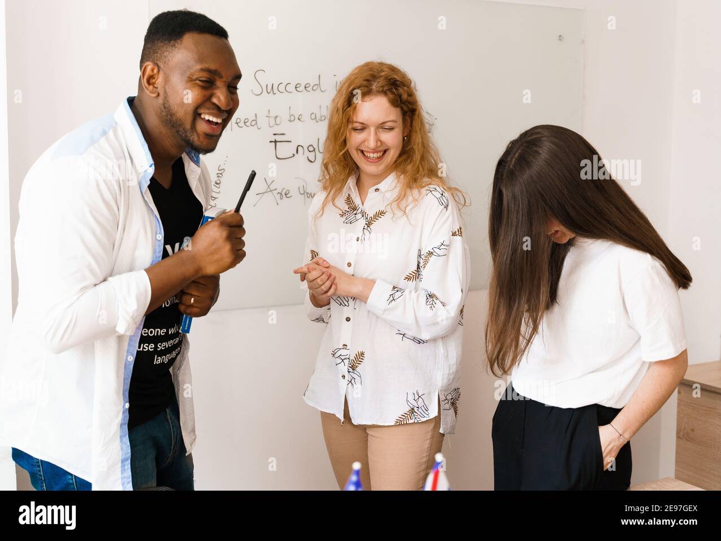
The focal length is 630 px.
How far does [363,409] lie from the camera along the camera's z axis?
1.83m

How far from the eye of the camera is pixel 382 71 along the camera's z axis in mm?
1825

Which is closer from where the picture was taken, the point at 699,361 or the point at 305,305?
the point at 305,305

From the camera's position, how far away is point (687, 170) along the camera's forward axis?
3051 millimetres

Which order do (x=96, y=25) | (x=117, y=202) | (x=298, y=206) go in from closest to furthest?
(x=117, y=202), (x=96, y=25), (x=298, y=206)

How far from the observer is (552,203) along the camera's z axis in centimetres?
134

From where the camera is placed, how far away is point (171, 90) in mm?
1324

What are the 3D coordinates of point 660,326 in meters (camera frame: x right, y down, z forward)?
(0.62, 0.12, 1.31)

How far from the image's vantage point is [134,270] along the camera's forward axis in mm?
1292

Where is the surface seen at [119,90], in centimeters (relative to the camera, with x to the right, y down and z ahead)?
(-79, -59, 206)

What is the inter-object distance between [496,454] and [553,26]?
205 cm

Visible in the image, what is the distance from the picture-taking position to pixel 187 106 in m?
1.32

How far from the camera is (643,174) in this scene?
3056 mm

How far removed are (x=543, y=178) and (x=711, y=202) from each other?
2064 mm

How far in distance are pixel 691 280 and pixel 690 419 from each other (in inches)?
56.9

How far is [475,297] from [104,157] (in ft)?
6.14

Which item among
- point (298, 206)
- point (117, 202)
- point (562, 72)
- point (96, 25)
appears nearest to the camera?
point (117, 202)

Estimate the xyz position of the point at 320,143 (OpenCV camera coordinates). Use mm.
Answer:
(-150, -482, 2400)

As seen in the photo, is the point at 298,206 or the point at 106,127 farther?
the point at 298,206

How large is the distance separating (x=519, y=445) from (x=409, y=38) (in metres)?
1.72

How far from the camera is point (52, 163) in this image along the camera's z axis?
1.17m

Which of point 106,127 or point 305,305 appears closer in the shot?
point 106,127
